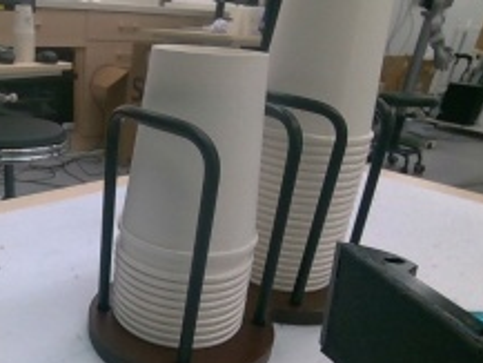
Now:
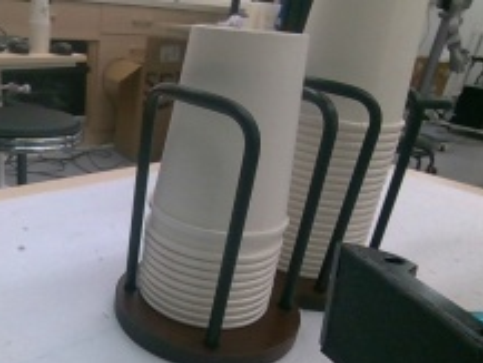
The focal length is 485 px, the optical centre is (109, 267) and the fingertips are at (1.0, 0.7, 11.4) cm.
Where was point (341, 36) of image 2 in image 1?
[306, 52]
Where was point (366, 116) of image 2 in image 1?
[332, 130]
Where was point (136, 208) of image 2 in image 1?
[105, 229]
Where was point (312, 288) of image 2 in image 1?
[288, 301]
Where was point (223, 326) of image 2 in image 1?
[194, 346]
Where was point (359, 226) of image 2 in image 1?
[332, 238]
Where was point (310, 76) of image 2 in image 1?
[275, 92]
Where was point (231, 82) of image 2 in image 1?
[192, 103]
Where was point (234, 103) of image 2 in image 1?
[192, 126]
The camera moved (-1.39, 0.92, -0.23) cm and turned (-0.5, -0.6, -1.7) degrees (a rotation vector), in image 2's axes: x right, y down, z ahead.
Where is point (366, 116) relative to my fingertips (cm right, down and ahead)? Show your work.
In image 1: (332, 130)
Lens distortion: small
Without the rotation = (332, 130) rotated by (0.5, 0.6, 1.7) degrees = (343, 132)
Disparity in x = 343 − 366 = -23 px
Pixels from centre = 343 − 109 = 234 px
Depth = (focal length × move right − pixels from centre × move ahead) / disparity = (485 × (-1.39) − 234 × (-0.23)) / (-23) = (-674.15 − (-53.82)) / (-23) = -620.33 / (-23) = 27.0 cm
Right of the camera = (x − centre x) × depth / focal length = (366 − 109) × 27.0 / 485 = 14.3 cm
Down from the camera = (y − centre y) × depth / focal length = (116 − 267) × 27.0 / 485 = -8.4 cm
Offset = (right, down, depth) − fingertips = (14.3, -8.4, 27.0) − (1.0, 0.7, 11.4) = (13.3, -9.1, 15.6) cm
Between the fingers? no
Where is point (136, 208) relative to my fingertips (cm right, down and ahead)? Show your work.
In image 1: (105, 229)
Lens distortion: small
Without the rotation = (105, 229) rotated by (0.5, 0.6, 1.7) degrees = (111, 225)
Disparity in x = 111 − 136 = -25 px
Pixels from centre = 111 − 109 = 2 px
Depth = (focal length × move right − pixels from centre × move ahead) / disparity = (485 × (-1.39) − 2 × (-0.23)) / (-25) = (-674.15 − (-0.46)) / (-25) = -673.69 / (-25) = 26.9 cm
Right of the camera = (x − centre x) × depth / focal length = (136 − 109) × 26.9 / 485 = 1.5 cm
Down from the camera = (y − centre y) × depth / focal length = (208 − 267) × 26.9 / 485 = -3.3 cm
Offset = (right, down, depth) − fingertips = (1.5, -3.3, 26.9) − (1.0, 0.7, 11.4) = (0.5, -4.0, 15.5) cm
Between the fingers? no
